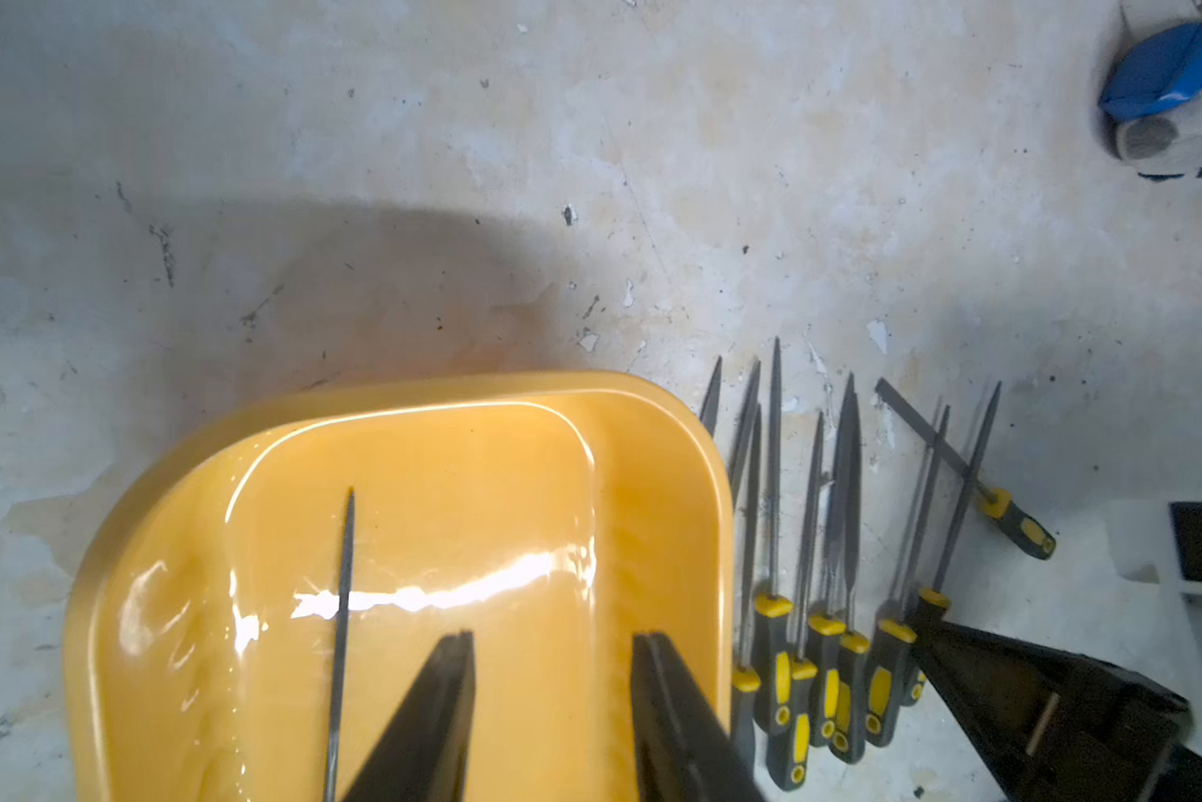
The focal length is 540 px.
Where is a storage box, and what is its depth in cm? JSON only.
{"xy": [482, 454], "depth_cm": 20.3}
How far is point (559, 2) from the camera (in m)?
0.201
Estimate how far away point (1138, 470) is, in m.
0.380
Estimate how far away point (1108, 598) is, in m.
0.381
